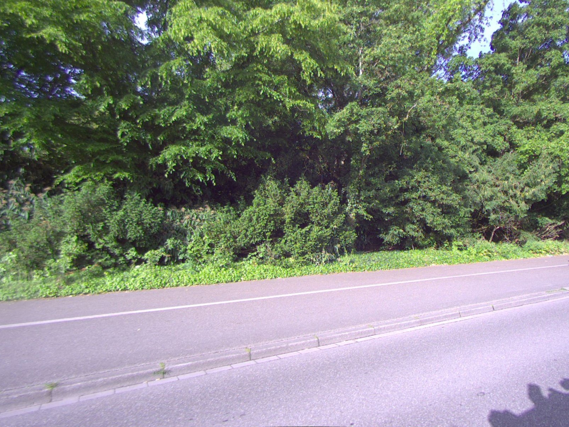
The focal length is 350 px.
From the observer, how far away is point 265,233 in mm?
10077

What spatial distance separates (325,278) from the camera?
9439 millimetres

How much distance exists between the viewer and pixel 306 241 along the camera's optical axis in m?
10.4

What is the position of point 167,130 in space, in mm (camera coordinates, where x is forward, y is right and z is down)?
(9321, -3005, -2065)

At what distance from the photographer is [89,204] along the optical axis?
27.5ft

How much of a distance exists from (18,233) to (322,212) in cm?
748

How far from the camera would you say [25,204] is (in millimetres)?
9623

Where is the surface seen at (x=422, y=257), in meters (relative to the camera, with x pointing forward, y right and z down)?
(12.21, 4.94, 1.53)

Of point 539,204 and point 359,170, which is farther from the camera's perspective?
point 539,204

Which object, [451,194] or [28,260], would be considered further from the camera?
[451,194]

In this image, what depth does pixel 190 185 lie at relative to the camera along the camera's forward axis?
11237 millimetres

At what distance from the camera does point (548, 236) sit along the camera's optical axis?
17982 millimetres

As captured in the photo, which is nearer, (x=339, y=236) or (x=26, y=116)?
(x=26, y=116)

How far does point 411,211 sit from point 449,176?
2.16 m

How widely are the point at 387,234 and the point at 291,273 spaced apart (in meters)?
6.13

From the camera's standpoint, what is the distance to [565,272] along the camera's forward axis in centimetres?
1041

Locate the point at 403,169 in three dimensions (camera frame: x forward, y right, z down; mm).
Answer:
(14033, 4856, -1721)

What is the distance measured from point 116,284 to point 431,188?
1080cm

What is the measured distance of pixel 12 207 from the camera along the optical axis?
8807 millimetres

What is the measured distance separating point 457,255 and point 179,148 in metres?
10.3

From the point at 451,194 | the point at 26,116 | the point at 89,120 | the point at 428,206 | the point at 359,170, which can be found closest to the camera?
the point at 26,116

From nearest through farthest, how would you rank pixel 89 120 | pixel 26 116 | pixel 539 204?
pixel 26 116
pixel 89 120
pixel 539 204

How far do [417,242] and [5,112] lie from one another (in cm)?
1382
